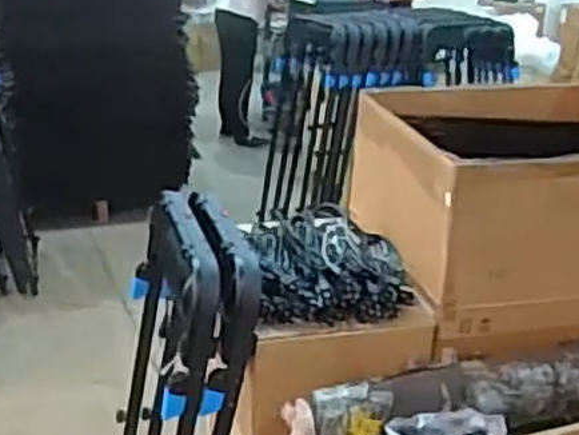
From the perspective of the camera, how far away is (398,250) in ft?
5.767

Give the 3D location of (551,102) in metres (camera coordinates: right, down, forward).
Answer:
(0.602, -0.261, 2.060)

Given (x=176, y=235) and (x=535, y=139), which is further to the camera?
(x=535, y=139)

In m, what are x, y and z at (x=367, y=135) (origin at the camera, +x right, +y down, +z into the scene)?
(0.164, -0.169, 1.871)

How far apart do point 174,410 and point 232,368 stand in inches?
5.06

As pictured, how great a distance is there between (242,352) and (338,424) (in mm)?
205

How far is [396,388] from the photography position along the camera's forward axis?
4.737 ft

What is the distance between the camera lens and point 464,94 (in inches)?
80.82

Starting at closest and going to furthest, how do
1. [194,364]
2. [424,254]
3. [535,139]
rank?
[194,364] → [424,254] → [535,139]

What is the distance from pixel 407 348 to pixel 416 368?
0.063 m

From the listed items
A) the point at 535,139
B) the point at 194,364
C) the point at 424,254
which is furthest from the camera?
the point at 535,139

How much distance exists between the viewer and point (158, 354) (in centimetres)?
191.9

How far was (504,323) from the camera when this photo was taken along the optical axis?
156.0 centimetres

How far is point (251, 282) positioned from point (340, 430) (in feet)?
0.927

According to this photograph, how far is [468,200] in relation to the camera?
150.1 centimetres

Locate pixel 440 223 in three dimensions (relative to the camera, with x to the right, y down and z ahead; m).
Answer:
(0.259, 0.012, 1.509)

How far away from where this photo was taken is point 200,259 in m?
1.432

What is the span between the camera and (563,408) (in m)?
1.499

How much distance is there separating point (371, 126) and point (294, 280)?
0.414m

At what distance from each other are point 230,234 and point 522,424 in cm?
60.7

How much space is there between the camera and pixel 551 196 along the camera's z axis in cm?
152.6
